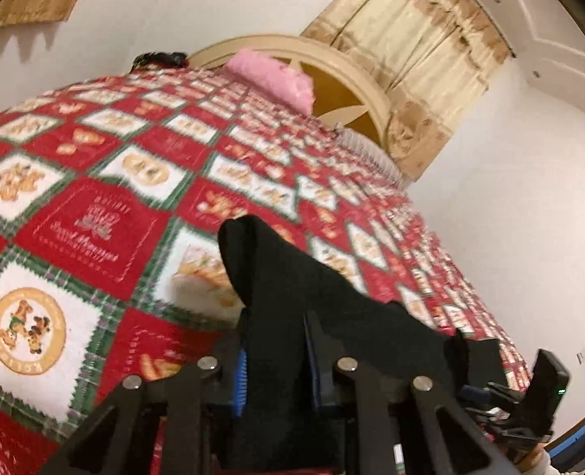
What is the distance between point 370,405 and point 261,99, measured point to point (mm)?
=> It's about 1235 millimeters.
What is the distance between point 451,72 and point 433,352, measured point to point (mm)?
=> It's about 2209 millimeters.
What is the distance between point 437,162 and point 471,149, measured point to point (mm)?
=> It's about 430 millimeters.
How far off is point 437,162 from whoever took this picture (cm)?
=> Approximately 185.6 centimeters.
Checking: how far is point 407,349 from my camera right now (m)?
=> About 0.249 meters.
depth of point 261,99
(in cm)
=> About 105.8 centimeters.
